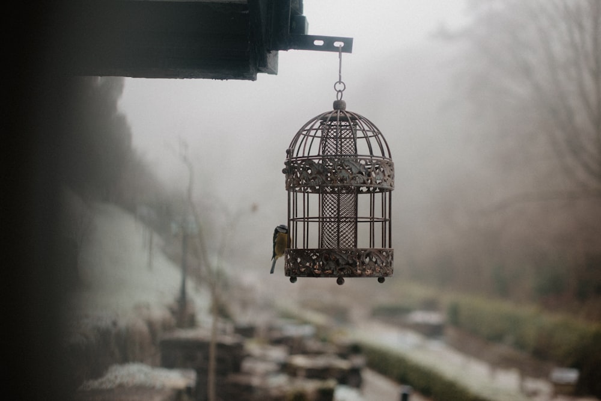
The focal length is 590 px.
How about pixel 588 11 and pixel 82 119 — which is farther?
pixel 588 11

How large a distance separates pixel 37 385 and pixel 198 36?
1.49 metres

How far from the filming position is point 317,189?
300 centimetres

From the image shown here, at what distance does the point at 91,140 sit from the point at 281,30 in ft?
7.39

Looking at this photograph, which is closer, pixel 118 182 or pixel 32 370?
pixel 32 370

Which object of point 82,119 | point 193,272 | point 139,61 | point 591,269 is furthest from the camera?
point 591,269

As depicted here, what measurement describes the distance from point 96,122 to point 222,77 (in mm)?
2236

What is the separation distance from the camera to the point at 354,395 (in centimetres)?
812

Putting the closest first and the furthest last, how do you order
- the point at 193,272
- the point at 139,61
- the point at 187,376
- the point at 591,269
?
the point at 139,61
the point at 187,376
the point at 193,272
the point at 591,269

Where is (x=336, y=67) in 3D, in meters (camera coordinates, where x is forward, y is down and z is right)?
(13.61, -3.07, 0.84)

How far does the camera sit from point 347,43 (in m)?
2.34

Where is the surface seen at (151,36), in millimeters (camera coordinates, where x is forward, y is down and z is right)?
(2133, -594, -540)

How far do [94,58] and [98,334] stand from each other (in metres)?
2.84

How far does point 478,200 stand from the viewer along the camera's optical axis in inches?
508

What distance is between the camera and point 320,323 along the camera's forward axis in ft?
39.8

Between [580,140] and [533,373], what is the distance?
454 cm

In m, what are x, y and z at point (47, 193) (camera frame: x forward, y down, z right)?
(2.38, -0.03, -1.02)

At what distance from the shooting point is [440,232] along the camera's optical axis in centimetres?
1392

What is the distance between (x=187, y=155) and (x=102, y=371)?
4488mm

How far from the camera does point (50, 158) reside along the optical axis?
7.88 feet

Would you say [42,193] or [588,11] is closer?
[42,193]

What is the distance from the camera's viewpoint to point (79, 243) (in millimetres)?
3580

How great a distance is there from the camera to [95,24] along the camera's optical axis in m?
2.13
